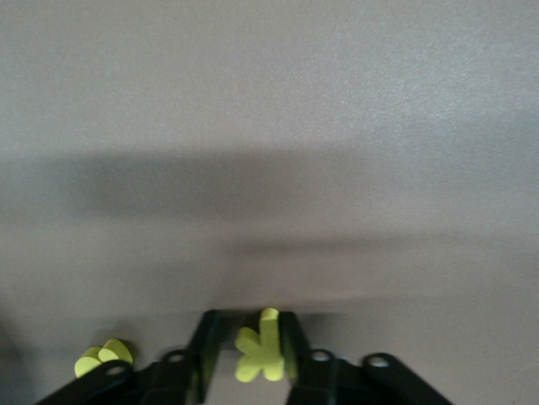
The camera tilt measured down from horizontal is 78°.
